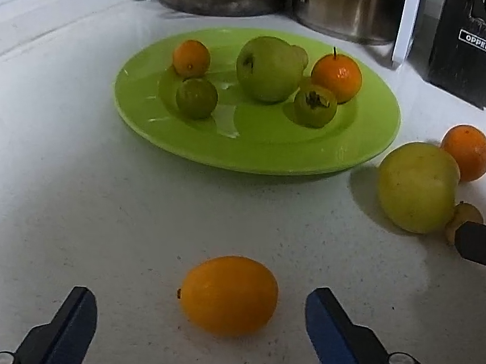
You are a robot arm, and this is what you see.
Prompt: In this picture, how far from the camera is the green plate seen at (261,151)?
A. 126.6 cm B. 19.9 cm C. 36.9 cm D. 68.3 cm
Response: B

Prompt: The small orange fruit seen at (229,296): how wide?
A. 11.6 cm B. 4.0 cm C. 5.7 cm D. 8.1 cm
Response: B

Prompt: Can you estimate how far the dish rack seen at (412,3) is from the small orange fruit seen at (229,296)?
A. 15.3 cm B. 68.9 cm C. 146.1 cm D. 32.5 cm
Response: D

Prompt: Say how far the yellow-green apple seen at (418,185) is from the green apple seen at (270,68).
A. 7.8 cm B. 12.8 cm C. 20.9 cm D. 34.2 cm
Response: B

